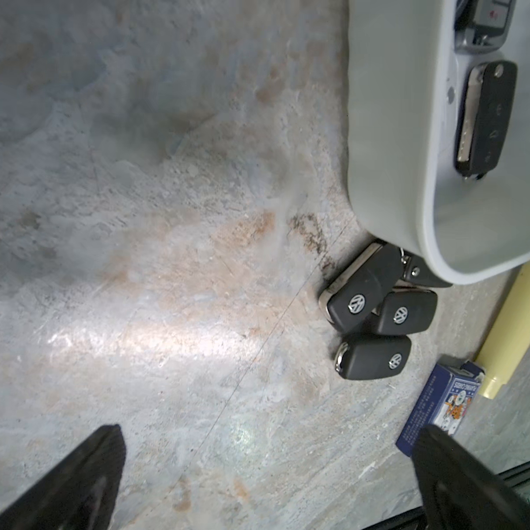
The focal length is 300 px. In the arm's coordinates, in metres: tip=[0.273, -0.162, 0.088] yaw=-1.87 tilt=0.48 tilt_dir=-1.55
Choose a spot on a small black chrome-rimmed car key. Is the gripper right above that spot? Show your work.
Small black chrome-rimmed car key: at (405, 312)
Going straight down, the gripper lands at: (202, 322)
Gap right in the picture ≈ 0.143 m
Gap up in the picture ≈ -0.018 m (measured parallel to the ground, though from here the point appears above the landing spot)
Picture right, in the arm's axes = (cos(yaw), sin(yaw)) = (cos(-1.87), sin(-1.87)) = (-0.295, -0.956)
Picture up, in the arm's axes = (-sin(yaw), cos(yaw)) = (0.956, -0.295)
Move = gap right × picture right + gap up × picture up = 0.143 × (-0.295, -0.956) + (-0.018) × (0.956, -0.295) = (-0.059, -0.131) m
New position = tip + move = (0.273, -0.162) + (-0.059, -0.131) = (0.214, -0.293) m
Distance to move = √((-0.059)² + (-0.131)²) = 0.144 m
Lined up (within 0.02 m)? 0.144 ≥ 0.02, so no
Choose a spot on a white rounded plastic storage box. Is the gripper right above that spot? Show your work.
White rounded plastic storage box: at (484, 225)
Going straight down, the gripper lands at: (202, 322)
Gap right in the picture ≈ 0.176 m
Gap up in the picture ≈ 0.043 m
Picture right, in the arm's axes = (cos(yaw), sin(yaw)) = (cos(-1.87), sin(-1.87)) = (-0.295, -0.956)
Picture up, in the arm's axes = (-sin(yaw), cos(yaw)) = (0.956, -0.295)
Move = gap right × picture right + gap up × picture up = 0.176 × (-0.295, -0.956) + 0.043 × (0.956, -0.295) = (-0.011, -0.181) m
New position = tip + move = (0.273, -0.162) + (-0.011, -0.181) = (0.262, -0.343) m
Distance to move = √((-0.011)² + (-0.181)²) = 0.181 m
Lined up (within 0.02 m)? 0.181 ≥ 0.02, so no
